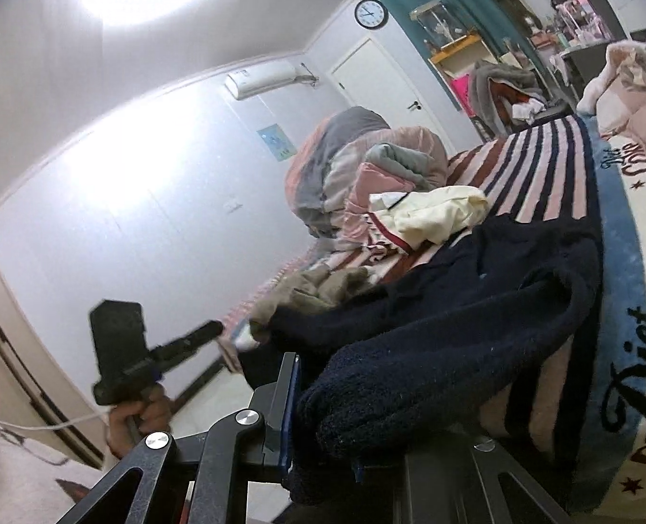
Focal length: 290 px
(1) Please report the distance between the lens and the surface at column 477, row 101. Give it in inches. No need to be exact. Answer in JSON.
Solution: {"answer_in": 69}
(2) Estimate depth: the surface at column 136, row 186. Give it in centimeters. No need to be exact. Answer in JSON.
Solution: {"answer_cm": 210}
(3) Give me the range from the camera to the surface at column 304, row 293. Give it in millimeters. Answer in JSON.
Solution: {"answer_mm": 563}
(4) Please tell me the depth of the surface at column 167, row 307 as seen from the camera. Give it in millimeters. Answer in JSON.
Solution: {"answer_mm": 2105}
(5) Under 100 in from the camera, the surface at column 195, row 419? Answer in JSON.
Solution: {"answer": true}
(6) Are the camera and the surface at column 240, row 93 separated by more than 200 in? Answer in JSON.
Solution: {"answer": false}
